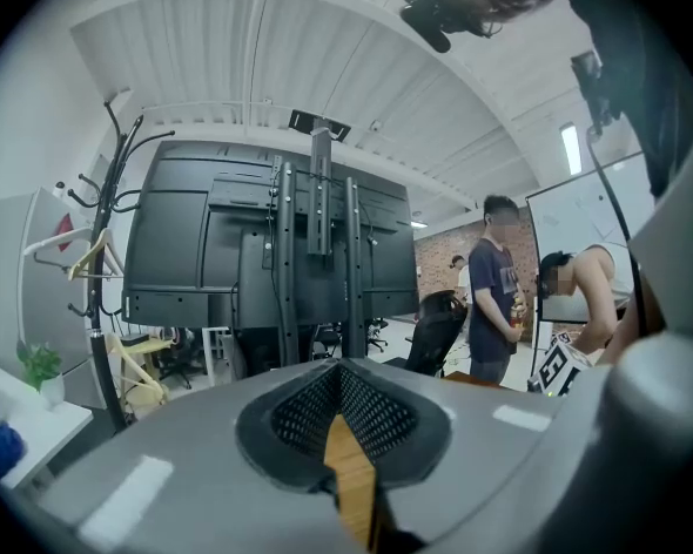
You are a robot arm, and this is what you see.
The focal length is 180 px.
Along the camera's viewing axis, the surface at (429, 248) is 4.067 m out.
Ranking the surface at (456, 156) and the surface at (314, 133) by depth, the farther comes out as the surface at (456, 156).
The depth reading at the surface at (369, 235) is 0.696 m.
